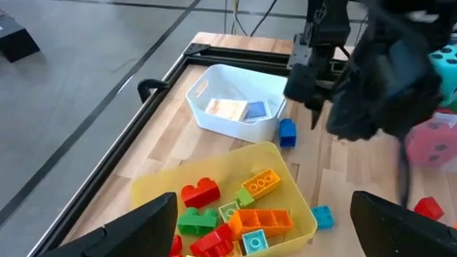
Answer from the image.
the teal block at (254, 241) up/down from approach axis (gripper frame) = 201mm down
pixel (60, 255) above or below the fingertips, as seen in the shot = below
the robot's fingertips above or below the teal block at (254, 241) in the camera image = above
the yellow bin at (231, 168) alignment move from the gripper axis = 31mm to the left and 145mm down
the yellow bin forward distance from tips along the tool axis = 378mm
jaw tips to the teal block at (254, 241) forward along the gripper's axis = 237mm
